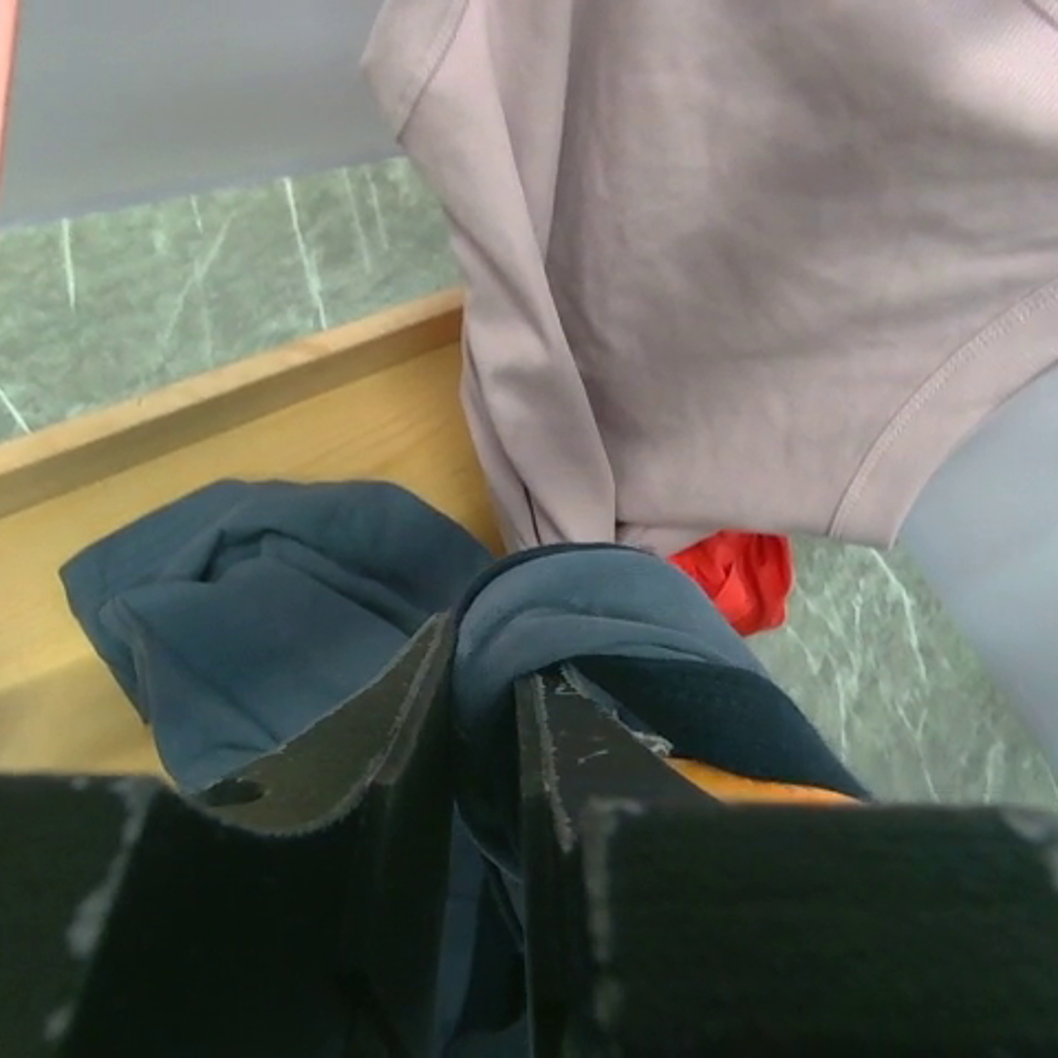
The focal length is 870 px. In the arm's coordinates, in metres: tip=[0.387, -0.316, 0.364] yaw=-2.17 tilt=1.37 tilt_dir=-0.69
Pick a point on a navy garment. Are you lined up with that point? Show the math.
Navy garment: at (247, 605)
Spot straight below the gripper: (487, 636)
Gap right in the image ≈ -0.021 m
Gap up in the image ≈ 0.103 m
Image right, in the arm's axes = (cos(yaw), sin(yaw)) = (cos(-2.17), sin(-2.17)) = (-0.564, -0.826)
Image up, in the arm's axes = (-sin(yaw), cos(yaw)) = (0.826, -0.564)
Move = gap right × image right + gap up × image up = -0.021 × (-0.564, -0.826) + 0.103 × (0.826, -0.564) = (0.097, -0.041) m
Target = tip + move = (0.387, -0.316) + (0.097, -0.041) = (0.484, -0.357) m
Length of the move = √(0.097² + (-0.041)²) = 0.105 m
Lined up (within 0.02 m)? 0.105 ≥ 0.02, so no
